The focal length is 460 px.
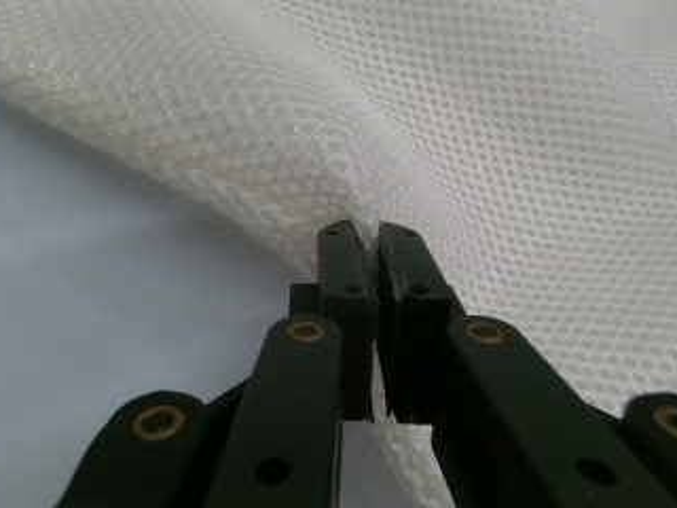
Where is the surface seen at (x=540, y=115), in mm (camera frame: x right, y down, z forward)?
(79, -54, 183)

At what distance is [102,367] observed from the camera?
11.3cm

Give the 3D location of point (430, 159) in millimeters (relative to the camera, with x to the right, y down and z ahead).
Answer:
(34, -35, 173)

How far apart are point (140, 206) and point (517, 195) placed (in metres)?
0.134

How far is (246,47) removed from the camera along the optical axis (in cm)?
12.8

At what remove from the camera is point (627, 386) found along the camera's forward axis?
0.465ft

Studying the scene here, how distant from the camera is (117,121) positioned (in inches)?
4.41

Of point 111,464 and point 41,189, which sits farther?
point 41,189

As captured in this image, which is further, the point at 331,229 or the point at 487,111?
the point at 487,111

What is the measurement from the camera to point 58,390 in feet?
0.356

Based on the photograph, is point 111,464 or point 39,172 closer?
point 111,464

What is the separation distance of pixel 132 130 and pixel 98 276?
0.040 m

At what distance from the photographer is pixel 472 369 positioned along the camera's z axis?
66 mm

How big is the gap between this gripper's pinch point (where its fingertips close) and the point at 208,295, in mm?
46

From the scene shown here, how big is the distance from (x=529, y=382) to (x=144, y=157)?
0.327 feet

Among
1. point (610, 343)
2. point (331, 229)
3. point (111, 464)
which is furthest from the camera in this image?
point (610, 343)

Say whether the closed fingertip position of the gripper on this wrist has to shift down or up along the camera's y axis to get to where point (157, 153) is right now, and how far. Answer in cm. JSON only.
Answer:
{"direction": "up", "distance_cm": 2.7}

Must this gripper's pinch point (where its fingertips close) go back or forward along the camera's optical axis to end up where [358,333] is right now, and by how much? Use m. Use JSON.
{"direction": "back", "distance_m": 0.031}

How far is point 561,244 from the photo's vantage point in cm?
17.6

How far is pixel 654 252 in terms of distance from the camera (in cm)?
17.7

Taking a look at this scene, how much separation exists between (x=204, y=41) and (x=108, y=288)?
78 mm

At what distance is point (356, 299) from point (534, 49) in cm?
15.1

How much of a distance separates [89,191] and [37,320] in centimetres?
3.9

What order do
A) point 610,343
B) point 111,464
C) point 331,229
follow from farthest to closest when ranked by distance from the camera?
point 610,343, point 331,229, point 111,464

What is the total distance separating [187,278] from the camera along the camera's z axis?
129 mm

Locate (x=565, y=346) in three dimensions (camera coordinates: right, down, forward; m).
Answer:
(0.073, 0.030, 0.151)

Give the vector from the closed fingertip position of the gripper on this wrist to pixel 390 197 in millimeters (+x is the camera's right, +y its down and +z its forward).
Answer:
(10, -19, 26)
